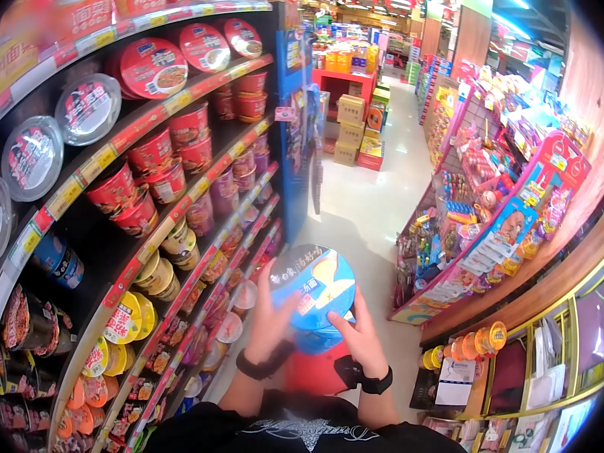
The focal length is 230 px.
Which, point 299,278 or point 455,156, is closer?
point 299,278

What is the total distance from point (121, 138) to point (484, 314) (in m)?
1.51

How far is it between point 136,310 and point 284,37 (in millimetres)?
1013

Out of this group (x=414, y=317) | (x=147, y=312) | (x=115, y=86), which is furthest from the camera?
(x=414, y=317)

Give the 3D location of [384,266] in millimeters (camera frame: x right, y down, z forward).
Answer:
(595, 287, 1584)

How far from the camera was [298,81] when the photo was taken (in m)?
0.87

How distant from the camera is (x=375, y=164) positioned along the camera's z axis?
2.40 meters

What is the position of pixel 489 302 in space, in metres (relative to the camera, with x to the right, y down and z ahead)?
(0.924, 0.375, 0.812)

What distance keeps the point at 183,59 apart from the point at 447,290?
1292mm

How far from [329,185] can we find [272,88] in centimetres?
144.3

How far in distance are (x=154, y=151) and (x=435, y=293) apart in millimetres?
1212

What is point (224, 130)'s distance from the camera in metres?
0.92

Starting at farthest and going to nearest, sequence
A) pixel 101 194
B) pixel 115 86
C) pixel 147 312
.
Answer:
pixel 147 312
pixel 101 194
pixel 115 86

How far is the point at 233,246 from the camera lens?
1046 mm

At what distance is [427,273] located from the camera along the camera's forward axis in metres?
1.08

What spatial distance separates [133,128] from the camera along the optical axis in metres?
0.35

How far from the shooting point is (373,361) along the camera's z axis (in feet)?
0.94

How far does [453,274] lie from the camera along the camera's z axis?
80.8 cm

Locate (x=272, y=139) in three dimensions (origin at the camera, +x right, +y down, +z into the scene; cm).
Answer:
(-13.1, -39.8, 100.4)

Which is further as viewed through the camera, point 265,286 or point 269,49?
point 269,49

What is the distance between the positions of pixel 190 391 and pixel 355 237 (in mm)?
1590

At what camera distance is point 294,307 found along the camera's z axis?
12.94 inches

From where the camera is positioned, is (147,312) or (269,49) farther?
(269,49)
